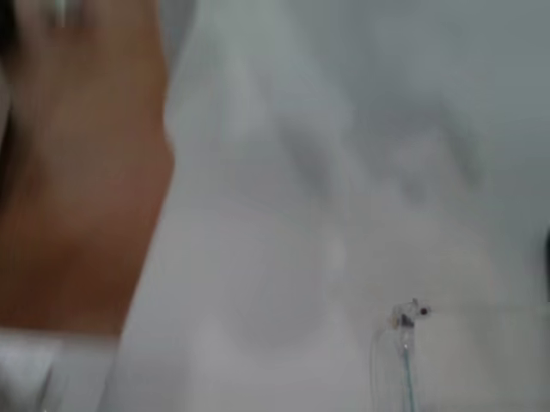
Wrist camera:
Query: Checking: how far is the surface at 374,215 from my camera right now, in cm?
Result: 39
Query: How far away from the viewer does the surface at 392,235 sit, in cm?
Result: 38
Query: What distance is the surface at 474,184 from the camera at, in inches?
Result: 16
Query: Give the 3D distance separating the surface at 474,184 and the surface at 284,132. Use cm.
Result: 16
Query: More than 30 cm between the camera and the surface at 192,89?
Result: yes
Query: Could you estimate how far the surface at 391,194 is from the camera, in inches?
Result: 16
